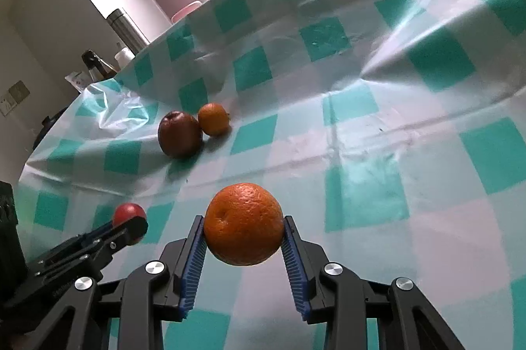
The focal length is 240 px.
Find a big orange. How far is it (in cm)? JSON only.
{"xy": [244, 226], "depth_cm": 9.9}
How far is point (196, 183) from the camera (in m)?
0.27
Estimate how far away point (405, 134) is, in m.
0.15
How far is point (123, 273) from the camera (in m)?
0.23
